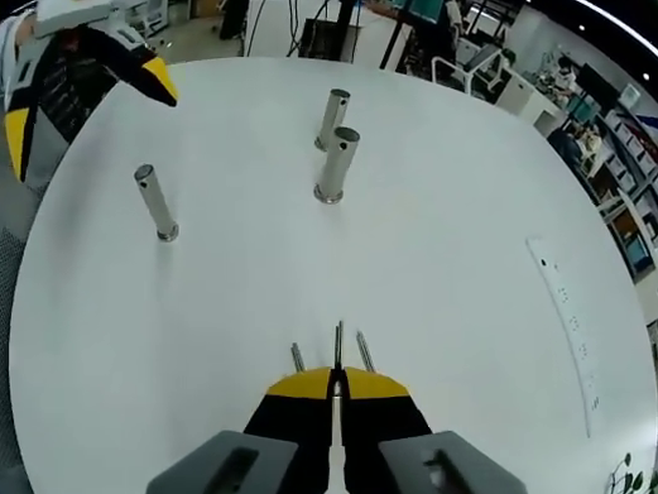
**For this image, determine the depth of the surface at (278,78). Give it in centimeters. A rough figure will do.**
35 cm

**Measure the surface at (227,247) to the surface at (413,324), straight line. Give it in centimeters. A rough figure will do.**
15 cm

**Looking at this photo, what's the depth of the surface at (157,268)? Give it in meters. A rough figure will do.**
0.16 m

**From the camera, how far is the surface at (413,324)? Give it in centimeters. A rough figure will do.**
18 cm

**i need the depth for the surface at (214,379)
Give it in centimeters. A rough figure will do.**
13 cm

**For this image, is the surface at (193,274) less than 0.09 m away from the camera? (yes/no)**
no

